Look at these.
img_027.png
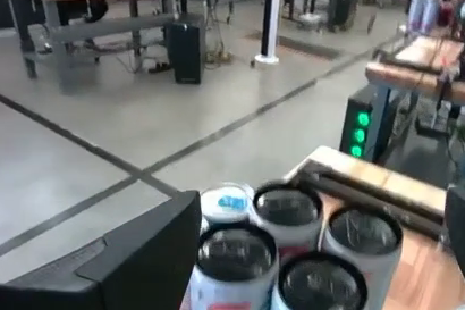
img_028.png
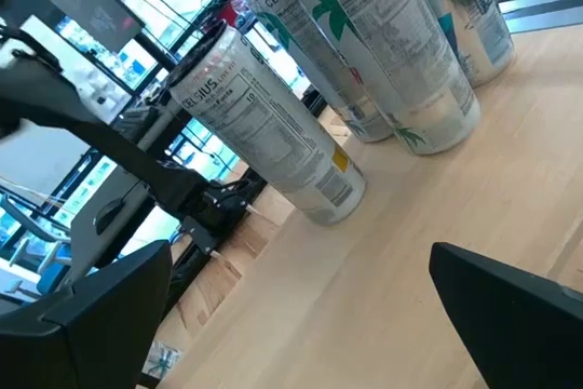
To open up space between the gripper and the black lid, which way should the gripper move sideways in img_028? right
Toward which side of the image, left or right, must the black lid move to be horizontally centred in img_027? left
